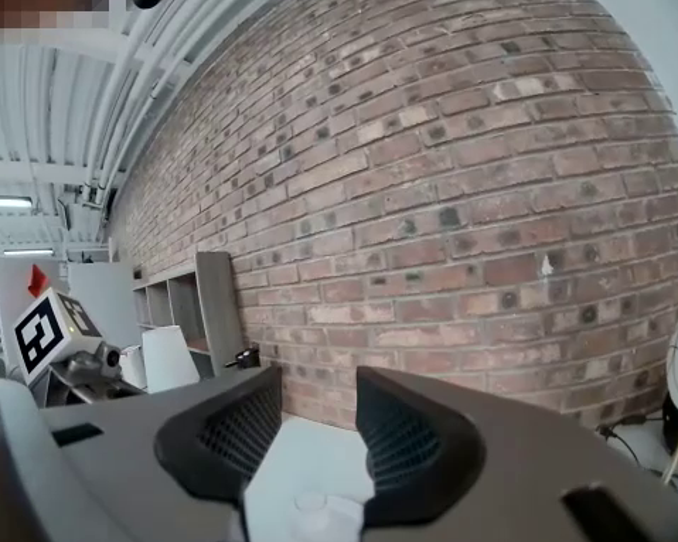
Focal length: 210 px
[request] What's the camera depth reading for pixel (330, 150) (cm)?
[reply] 50.3
[request] Find the depth of pixel (358, 88). Answer in cm.
[reply] 45.1
[request] What's the z-distance of pixel (242, 154) from the camera (cm)?
[reply] 65.1
[request] Taking pixel (237, 362) as the closer one, how much farther is pixel (139, 157) (cm)?
[reply] 78.1
[request] Looking at this photo, what's the depth of pixel (337, 282) (cm)?
[reply] 52.3
[request] I'd like the distance from the camera to pixel (500, 211). Answer in cm.
[reply] 35.7
[request] Straight-line distance, pixel (139, 157) to pixel (242, 154) (cm)?
[reply] 172.6
[request] Next, the distance between pixel (500, 211) and pixel (358, 88). Answer in cm.
[reply] 44.5
